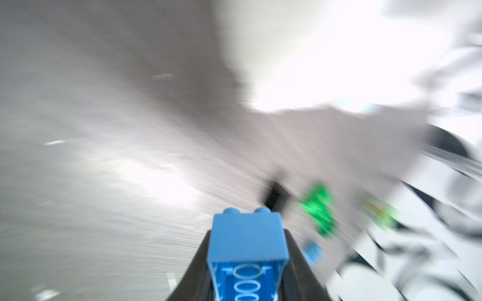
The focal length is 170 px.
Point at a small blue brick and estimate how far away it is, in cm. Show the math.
Location: (248, 255)
Edge pixels: (207, 254), (288, 254)
Span in pixels = 288 - 207 = 81 px
Physical span ≈ 3.0 cm
Distance from the camera = focal length * physical span / span in pixels = 170 * 3.0 / 81 = 6.3 cm
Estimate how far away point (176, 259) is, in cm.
19.1
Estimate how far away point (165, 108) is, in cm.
12.5
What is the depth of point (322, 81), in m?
0.083
